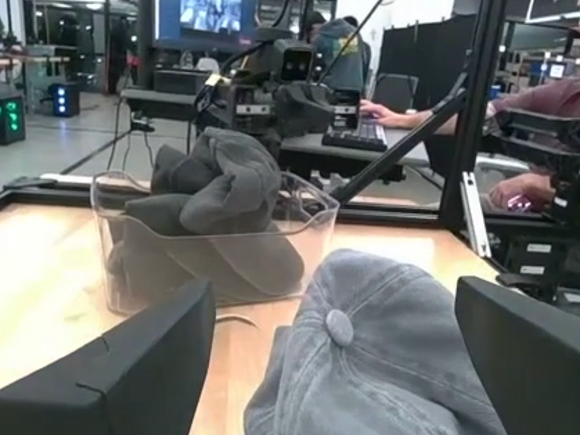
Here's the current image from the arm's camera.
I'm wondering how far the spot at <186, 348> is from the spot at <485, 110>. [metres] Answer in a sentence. The vector from the spot at <485, 110> to the spot at <186, 348> has a length of 0.752 m.
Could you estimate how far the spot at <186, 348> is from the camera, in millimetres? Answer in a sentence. The spot at <186, 348> is at a depth of 86 mm.
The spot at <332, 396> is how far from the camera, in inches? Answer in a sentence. In camera coordinates, the spot at <332, 396> has a depth of 6.4 in.
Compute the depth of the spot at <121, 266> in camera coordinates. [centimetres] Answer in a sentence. Relative to the camera, the spot at <121, 266> sits at a depth of 43.5 cm.
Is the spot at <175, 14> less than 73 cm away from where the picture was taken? no
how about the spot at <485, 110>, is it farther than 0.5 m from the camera yes
